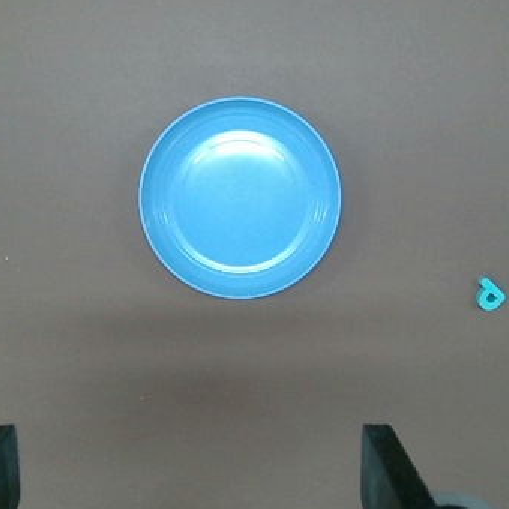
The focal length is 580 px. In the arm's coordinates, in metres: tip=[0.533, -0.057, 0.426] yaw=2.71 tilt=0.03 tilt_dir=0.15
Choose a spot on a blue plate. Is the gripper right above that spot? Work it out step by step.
Blue plate: pixel (239, 198)
Going straight down, the gripper lands at: (228, 236)
Gap right in the picture ~ 0.011 m
Gap up in the picture ~ 0.037 m
Picture right, in the arm's axes = (cos(yaw), sin(yaw)) = (cos(2.71), sin(2.71)) = (-0.908, 0.418)
Picture up, in the arm's axes = (-sin(yaw), cos(yaw)) = (-0.418, -0.908)
Move = gap right * picture right + gap up * picture up = 0.011 * (-0.908, 0.418) + 0.037 * (-0.418, -0.908) = (-0.025, -0.029) m
New position = tip + move = (0.533, -0.057) + (-0.025, -0.029) = (0.508, -0.086) m
Distance to move = sqrt((-0.025)**2 + (-0.029)**2) = 0.038 m
Lined up (within 0.02 m)? 0.038 >= 0.02, so no
